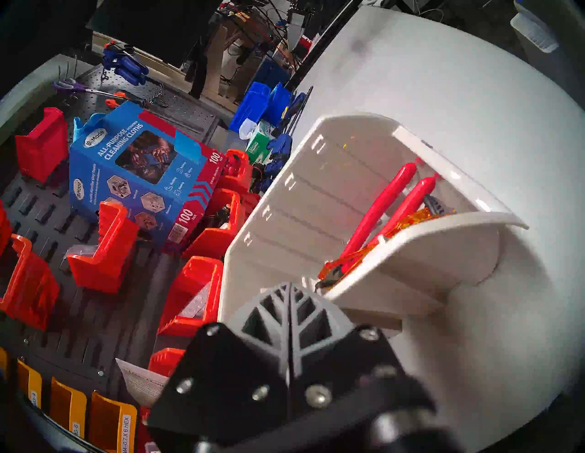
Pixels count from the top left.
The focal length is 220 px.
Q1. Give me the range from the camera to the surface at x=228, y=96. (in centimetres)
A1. 113.2cm

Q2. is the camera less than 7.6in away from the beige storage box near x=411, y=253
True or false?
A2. true

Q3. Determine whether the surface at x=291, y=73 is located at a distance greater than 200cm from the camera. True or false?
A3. false

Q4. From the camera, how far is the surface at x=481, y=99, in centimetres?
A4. 18.7cm

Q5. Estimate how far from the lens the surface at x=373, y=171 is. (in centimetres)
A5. 21.0cm

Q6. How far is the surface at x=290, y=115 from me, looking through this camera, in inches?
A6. 28.7in

